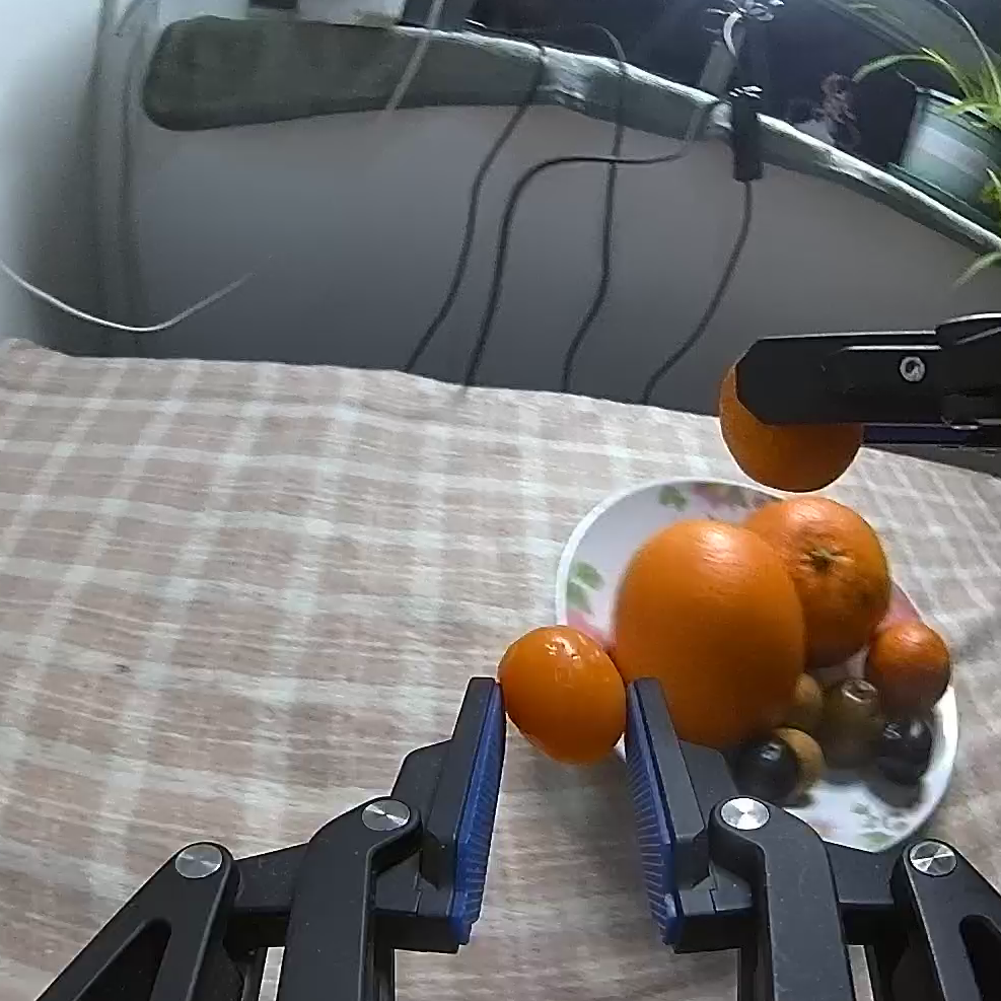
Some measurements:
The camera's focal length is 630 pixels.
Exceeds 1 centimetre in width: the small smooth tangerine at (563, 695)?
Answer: yes
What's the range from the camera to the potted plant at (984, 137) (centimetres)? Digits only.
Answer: 39.8
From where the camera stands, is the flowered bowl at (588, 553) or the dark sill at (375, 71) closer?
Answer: flowered bowl
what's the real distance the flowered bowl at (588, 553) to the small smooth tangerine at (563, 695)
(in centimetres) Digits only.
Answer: 12.4
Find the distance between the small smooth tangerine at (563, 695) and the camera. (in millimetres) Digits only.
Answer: 112
